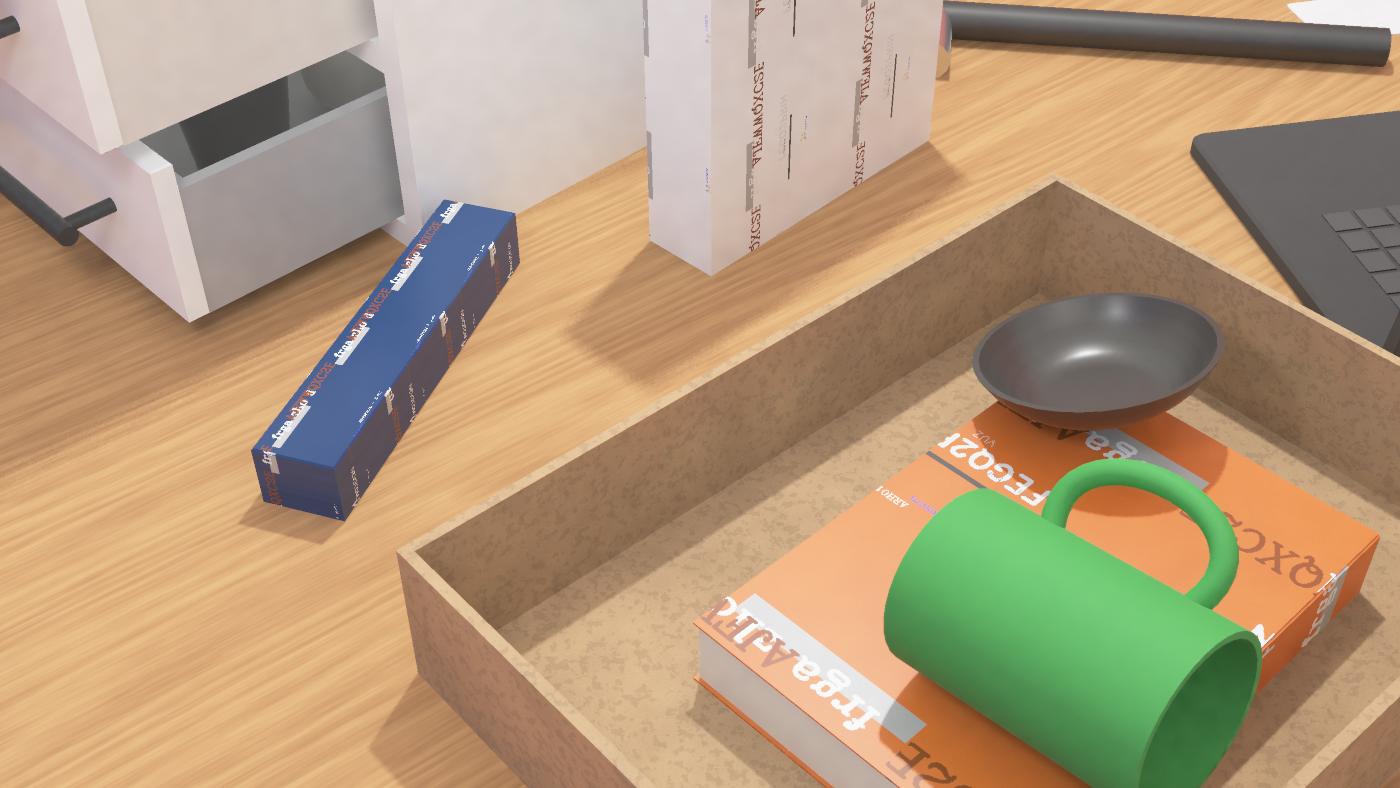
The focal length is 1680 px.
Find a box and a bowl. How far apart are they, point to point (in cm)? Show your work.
Box: at (386, 362), depth ≈ 81.0 cm
Bowl: at (1099, 359), depth ≈ 79.3 cm
Offset across the image ≈ 34.0 cm
Depth offset = 81.0 − 79.3 = 1.7 cm
Straight-line distance = √(offset across the image² + depth offset²) = √(34.0² + 1.7²) = 34.0 cm
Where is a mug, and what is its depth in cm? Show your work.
Position in the image: (1079, 632)
Edge pixels: (945, 505), (1249, 706)
Apparent size = √((1249 − 945)² + (706 − 505)²) = 364 px
Real size ≈ 12.9 cm
Depth = focal length × real size ÷ apparent size = 1680 × 12.9 ÷ 364 = 59.5 cm
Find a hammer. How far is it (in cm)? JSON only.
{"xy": [1160, 34], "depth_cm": 107.7}
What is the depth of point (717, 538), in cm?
76.5
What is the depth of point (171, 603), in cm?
74.1
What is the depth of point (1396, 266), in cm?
90.1
